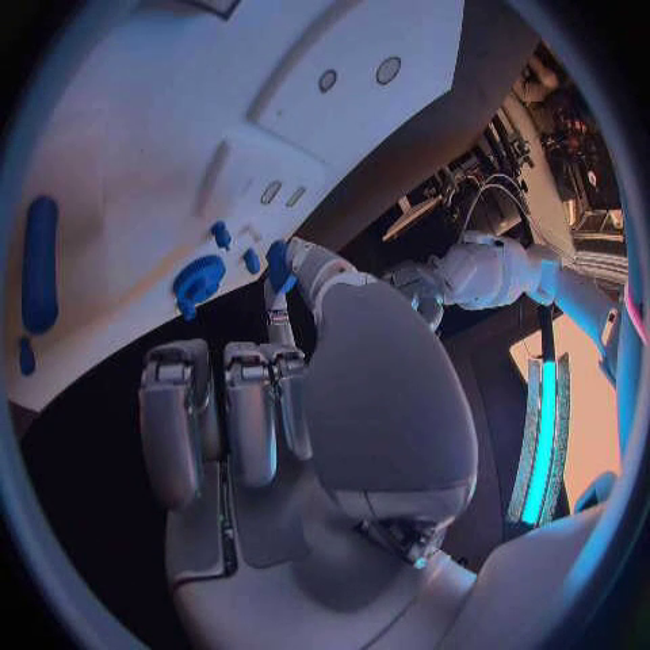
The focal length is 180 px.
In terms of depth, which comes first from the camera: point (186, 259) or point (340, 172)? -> Point (186, 259).
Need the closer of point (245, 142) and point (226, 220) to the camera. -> Point (245, 142).
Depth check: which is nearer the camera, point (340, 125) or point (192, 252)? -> Point (340, 125).
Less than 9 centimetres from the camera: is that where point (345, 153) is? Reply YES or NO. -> NO.
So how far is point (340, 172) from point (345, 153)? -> 3 centimetres.
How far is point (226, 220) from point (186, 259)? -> 5 centimetres.
